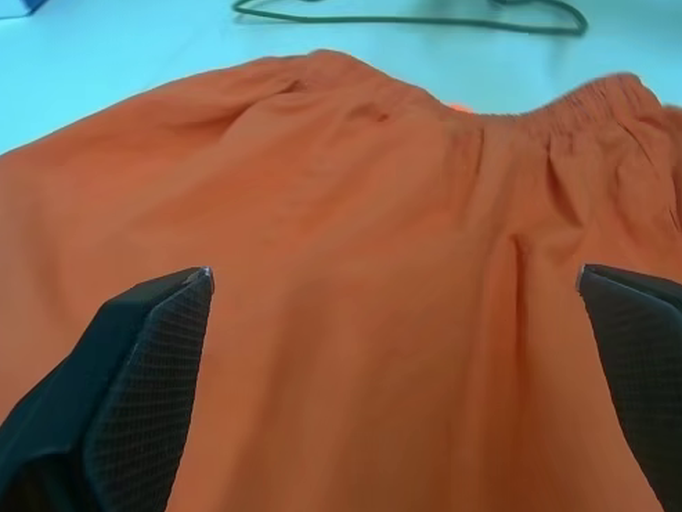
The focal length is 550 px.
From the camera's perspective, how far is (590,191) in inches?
9.07

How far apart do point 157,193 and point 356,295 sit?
0.120 m

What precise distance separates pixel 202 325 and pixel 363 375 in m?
0.105

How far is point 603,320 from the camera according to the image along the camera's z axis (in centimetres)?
9.6

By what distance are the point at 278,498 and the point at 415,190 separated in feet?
0.453

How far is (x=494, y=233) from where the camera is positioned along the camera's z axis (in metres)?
0.225

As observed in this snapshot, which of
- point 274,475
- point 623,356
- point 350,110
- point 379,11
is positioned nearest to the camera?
point 623,356

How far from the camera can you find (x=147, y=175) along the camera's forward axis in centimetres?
28.4

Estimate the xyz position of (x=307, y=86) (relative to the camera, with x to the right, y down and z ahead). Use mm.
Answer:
(-19, -98, 313)

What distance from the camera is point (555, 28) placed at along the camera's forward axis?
374 millimetres

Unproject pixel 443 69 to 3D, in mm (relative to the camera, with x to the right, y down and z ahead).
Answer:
(70, -127, 365)

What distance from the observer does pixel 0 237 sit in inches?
10.38

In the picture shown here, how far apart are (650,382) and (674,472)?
0.012 m

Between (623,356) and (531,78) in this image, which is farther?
(531,78)

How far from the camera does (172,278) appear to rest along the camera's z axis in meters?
0.095

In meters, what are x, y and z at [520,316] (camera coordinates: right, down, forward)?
(0.066, 0.022, 0.200)

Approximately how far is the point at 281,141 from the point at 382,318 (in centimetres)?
11.5

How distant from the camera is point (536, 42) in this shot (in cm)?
37.2

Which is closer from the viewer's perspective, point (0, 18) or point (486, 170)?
point (486, 170)

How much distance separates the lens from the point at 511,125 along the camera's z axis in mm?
267

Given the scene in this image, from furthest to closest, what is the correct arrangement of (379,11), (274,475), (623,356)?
1. (379,11)
2. (274,475)
3. (623,356)

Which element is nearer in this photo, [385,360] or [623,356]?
[623,356]
